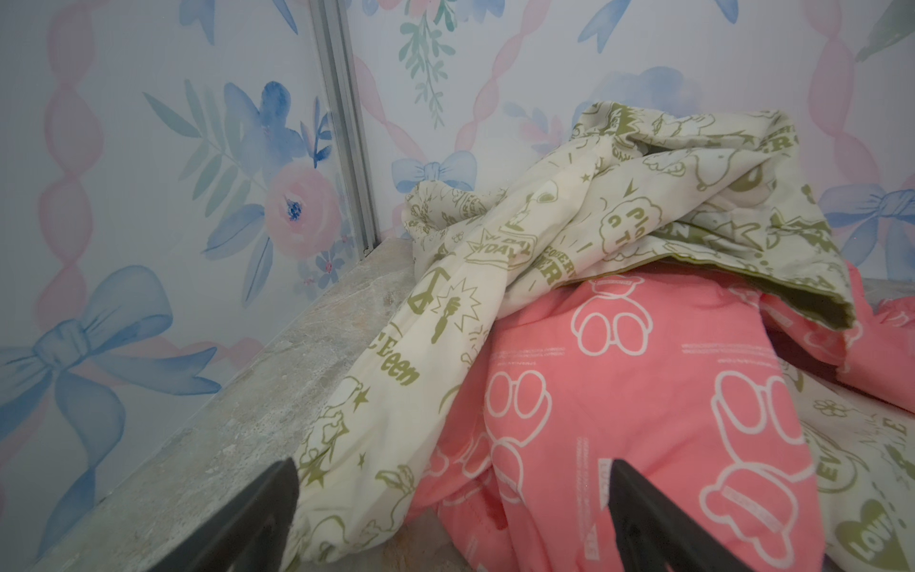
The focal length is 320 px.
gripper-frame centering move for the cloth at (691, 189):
Right: 13.8 centimetres, up: 5.6 centimetres
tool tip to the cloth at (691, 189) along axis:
12.2 centimetres
